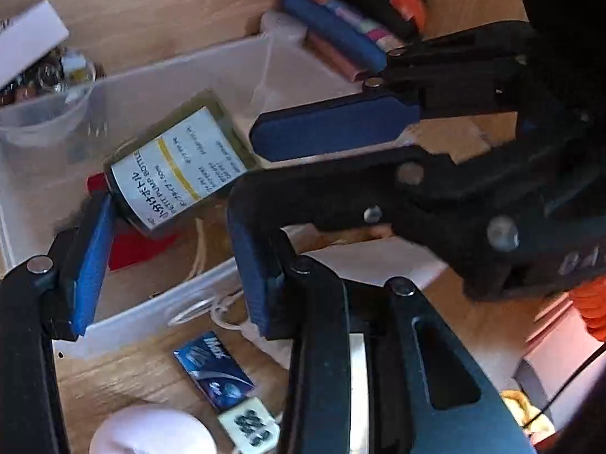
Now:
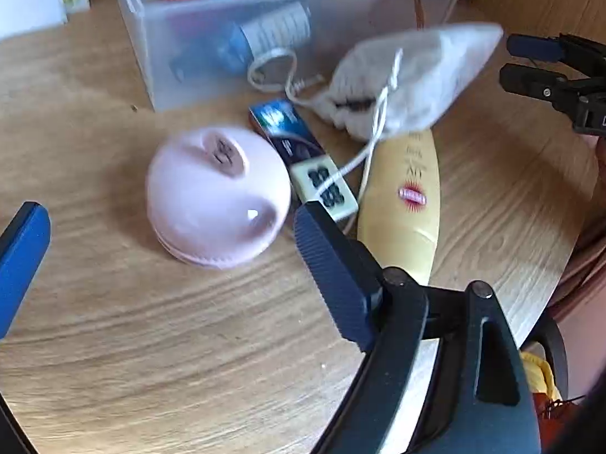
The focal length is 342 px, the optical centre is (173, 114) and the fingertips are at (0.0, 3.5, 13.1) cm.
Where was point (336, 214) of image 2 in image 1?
[262, 449]
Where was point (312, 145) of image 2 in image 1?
[240, 379]
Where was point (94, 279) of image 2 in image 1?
out of view
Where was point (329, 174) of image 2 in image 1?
[257, 417]
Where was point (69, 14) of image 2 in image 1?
out of view
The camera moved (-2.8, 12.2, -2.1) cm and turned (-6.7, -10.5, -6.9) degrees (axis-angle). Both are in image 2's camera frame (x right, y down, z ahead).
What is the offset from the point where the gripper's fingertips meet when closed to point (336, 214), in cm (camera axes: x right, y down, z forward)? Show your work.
In image 1: (262, 449)
Lens distortion: too large to triangulate
Depth: about 14.0 cm
Right of the camera: about 7.5 cm
Down from the camera: about 4.6 cm
From the fingertips = (right, down, depth) - fingertips = (7.5, 4.6, 14.0) - (0.0, 3.5, 13.1) = (7.5, 1.1, 0.9) cm
Between the fingers? no
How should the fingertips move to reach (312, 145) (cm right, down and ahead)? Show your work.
In image 1: (240, 379)
Lens distortion: too large to triangulate
Depth: about 17.8 cm
Right of the camera: about 7.7 cm
Down from the camera: about 1.7 cm
From the fingertips = (right, down, depth) - fingertips = (7.7, 1.7, 17.8) - (0.0, 3.5, 13.1) = (7.7, -1.8, 4.7) cm
Between the fingers? no
